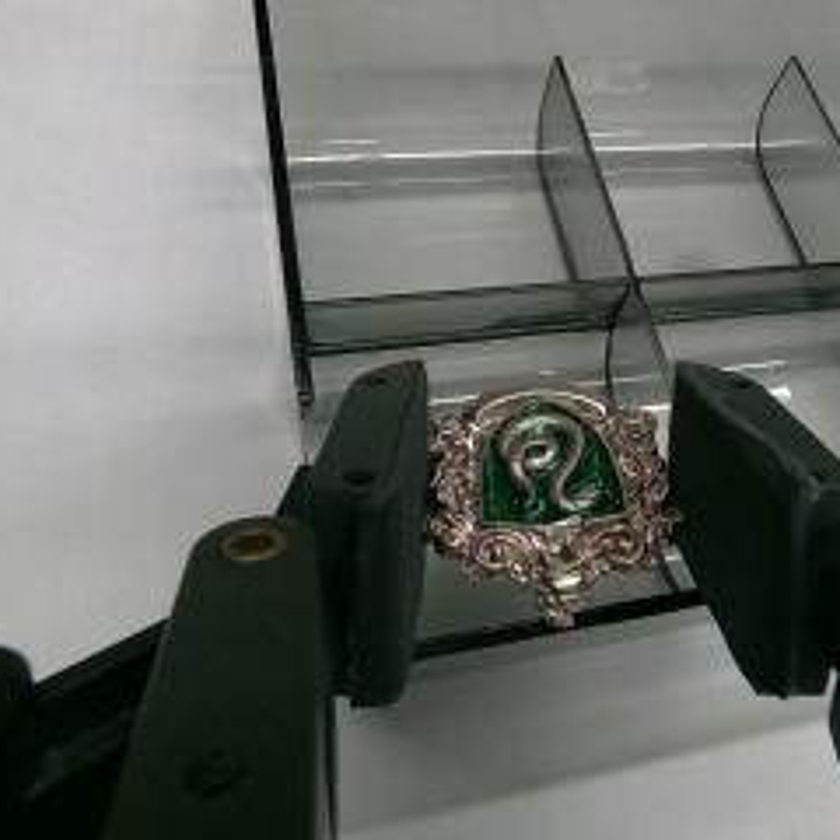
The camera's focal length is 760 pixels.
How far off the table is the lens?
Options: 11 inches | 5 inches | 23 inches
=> 5 inches
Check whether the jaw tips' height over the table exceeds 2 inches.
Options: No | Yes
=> No
